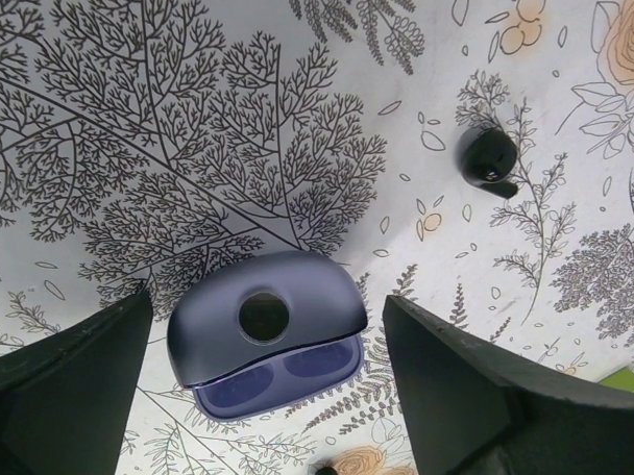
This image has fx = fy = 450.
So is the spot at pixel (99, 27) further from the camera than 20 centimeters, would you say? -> No
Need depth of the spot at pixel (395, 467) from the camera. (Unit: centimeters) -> 26.5
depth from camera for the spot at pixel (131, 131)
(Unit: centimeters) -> 11.5
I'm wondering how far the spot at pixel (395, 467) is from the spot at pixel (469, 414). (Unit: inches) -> 8.0
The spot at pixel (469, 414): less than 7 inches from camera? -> Yes
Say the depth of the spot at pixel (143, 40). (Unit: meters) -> 0.105
